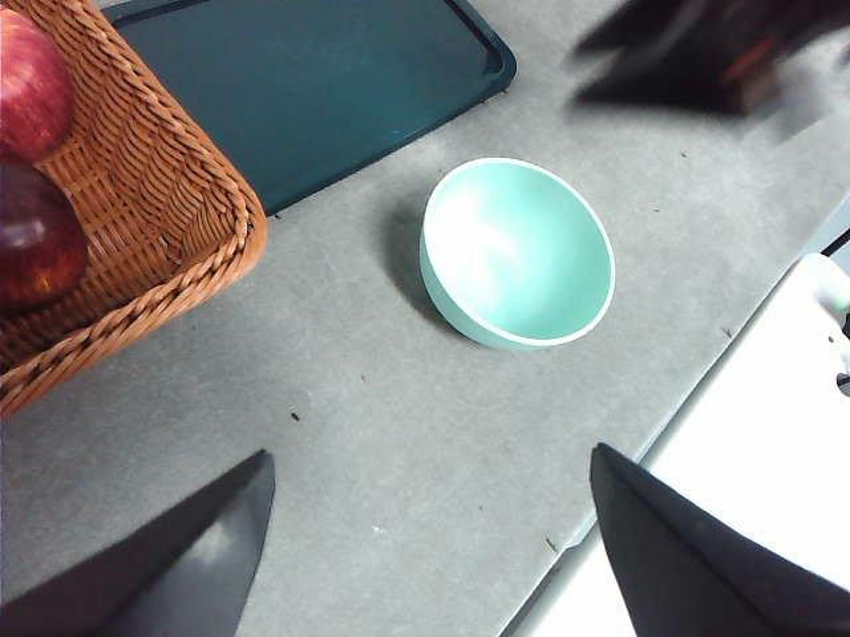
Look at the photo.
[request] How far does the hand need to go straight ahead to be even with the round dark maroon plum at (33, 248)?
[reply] 13.7 cm
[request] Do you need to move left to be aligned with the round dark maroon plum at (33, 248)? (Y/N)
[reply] Y
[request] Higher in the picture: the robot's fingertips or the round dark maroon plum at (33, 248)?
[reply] the round dark maroon plum at (33, 248)
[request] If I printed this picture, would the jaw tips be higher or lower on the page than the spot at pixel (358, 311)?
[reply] lower
